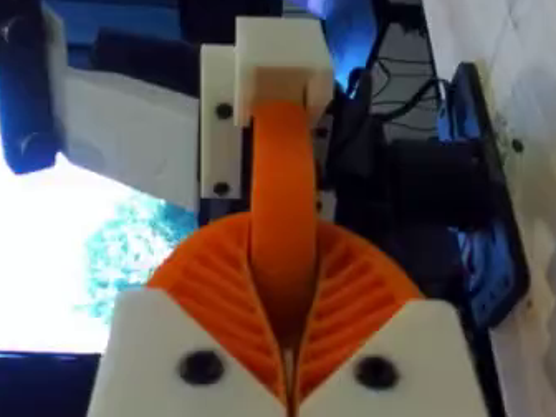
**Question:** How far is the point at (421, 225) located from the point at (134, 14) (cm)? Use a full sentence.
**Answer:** The point at (421, 225) and the point at (134, 14) are 313.9 cm apart.

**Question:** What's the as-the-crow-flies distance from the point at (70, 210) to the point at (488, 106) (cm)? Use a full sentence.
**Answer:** Between the point at (70, 210) and the point at (488, 106), the distance is 261.3 cm.

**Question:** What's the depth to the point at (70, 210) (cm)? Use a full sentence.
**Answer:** The image puts the point at (70, 210) at a depth of 280.6 cm.

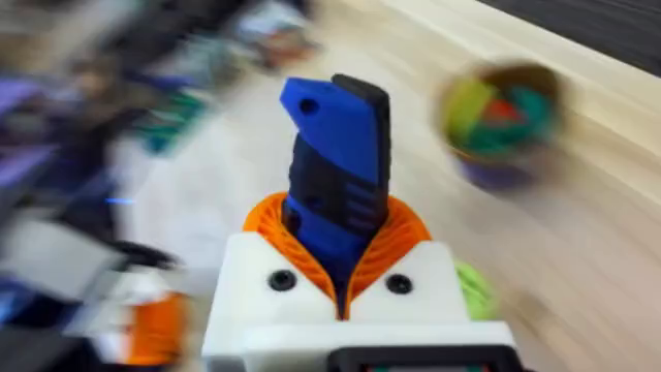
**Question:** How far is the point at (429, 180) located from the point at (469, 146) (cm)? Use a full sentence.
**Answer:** The point at (429, 180) and the point at (469, 146) are 9.2 cm apart.

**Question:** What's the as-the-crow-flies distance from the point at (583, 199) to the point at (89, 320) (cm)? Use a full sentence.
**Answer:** Between the point at (583, 199) and the point at (89, 320), the distance is 55.4 cm.

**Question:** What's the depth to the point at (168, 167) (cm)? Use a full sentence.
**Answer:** The image puts the point at (168, 167) at a depth of 82.3 cm.

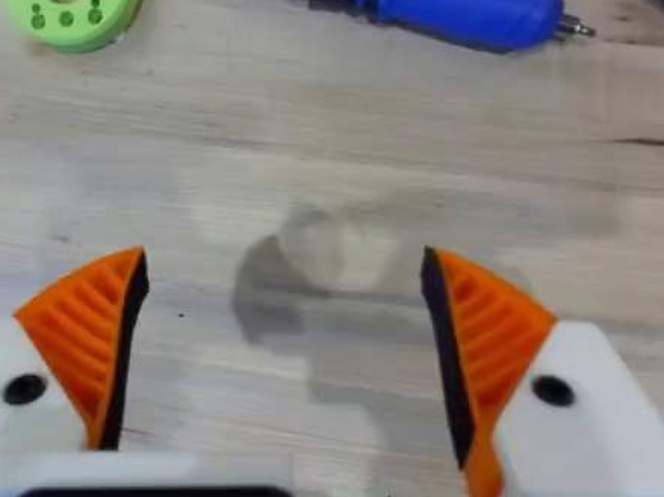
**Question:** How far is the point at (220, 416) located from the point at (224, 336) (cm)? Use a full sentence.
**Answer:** The point at (220, 416) and the point at (224, 336) are 5.5 cm apart.

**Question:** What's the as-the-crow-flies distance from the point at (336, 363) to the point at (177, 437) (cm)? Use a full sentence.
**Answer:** Between the point at (336, 363) and the point at (177, 437), the distance is 12.1 cm.

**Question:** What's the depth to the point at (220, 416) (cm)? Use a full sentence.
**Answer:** The image puts the point at (220, 416) at a depth of 37.0 cm.

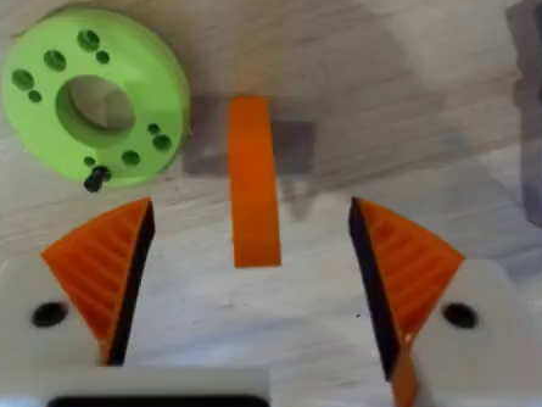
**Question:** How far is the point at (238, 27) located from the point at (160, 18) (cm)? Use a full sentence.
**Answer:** The point at (238, 27) and the point at (160, 18) are 3.7 cm apart.

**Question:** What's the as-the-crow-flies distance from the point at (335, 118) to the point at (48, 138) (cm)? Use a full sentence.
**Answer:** Between the point at (335, 118) and the point at (48, 138), the distance is 14.9 cm.

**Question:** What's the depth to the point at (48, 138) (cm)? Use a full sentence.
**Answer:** The image puts the point at (48, 138) at a depth of 21.6 cm.

